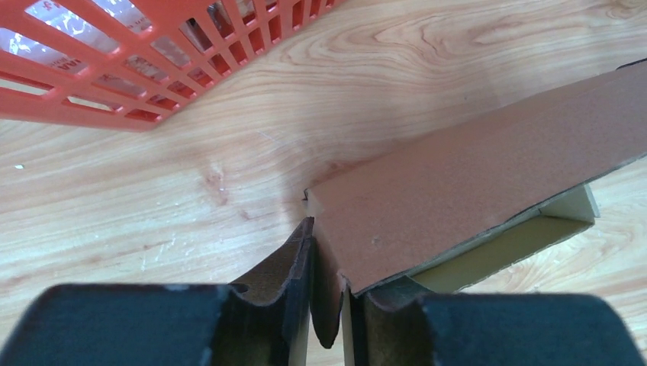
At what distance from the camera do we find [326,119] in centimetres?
26.0

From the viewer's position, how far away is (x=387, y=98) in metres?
0.27

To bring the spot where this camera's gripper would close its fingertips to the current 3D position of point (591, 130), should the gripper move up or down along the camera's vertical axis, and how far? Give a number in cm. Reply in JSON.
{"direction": "up", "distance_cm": 3.5}

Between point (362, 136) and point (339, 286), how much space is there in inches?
7.43

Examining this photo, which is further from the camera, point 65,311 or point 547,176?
point 547,176

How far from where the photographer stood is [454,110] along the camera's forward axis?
27.0cm

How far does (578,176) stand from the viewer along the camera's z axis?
93 mm

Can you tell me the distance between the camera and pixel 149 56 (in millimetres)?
150

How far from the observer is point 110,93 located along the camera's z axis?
0.16 metres

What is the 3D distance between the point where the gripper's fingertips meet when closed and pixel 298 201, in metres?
0.11

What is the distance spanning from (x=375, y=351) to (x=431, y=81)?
0.827 feet

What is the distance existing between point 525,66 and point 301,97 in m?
0.19

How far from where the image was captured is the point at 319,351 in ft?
0.84

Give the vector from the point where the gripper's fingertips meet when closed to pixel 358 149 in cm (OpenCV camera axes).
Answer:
(2.5, -4.7, 11.2)

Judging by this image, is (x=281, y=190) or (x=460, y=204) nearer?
(x=460, y=204)

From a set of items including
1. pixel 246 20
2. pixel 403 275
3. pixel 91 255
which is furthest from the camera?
pixel 91 255

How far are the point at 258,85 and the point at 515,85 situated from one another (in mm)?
212

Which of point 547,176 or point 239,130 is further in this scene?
point 239,130

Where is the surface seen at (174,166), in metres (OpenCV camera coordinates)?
(-0.117, -0.015, 0.248)

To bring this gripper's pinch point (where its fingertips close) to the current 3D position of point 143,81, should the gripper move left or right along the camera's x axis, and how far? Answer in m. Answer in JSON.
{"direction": "left", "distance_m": 0.094}

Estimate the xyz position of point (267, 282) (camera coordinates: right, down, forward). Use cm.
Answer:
(-1.5, 2.3, 7.8)

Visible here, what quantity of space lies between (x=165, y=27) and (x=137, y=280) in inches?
7.42

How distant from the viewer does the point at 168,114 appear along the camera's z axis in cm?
23.2

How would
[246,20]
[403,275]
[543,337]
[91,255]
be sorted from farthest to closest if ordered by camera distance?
[91,255], [246,20], [403,275], [543,337]

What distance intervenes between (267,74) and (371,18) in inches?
3.78

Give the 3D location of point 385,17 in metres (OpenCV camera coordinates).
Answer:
(0.046, -0.137, 0.266)

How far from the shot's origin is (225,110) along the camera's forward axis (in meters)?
0.25
